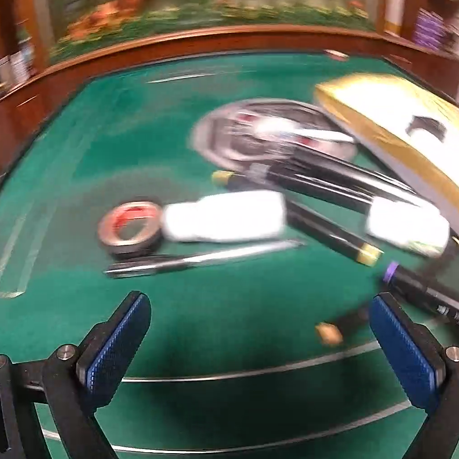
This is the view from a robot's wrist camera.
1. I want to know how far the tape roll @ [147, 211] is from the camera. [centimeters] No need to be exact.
approx. 21 centimeters
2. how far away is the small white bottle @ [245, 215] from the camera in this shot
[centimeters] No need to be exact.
approx. 18 centimeters
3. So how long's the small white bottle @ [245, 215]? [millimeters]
approx. 86 millimeters
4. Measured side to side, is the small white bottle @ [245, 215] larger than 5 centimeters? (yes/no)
no
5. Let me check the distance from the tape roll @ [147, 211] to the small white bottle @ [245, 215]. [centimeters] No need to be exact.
approx. 8 centimeters
